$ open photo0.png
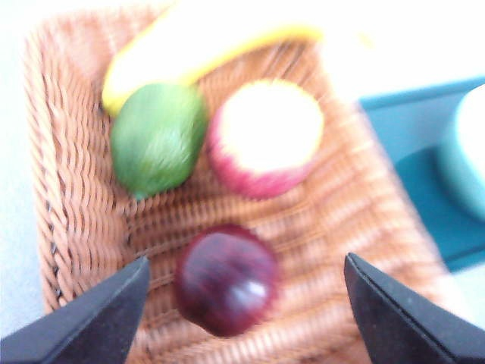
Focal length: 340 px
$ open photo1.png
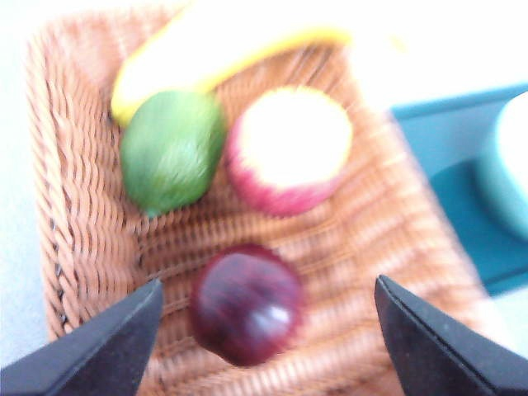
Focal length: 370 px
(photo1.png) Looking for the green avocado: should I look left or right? left
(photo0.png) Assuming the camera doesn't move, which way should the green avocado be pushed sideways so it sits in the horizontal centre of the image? right
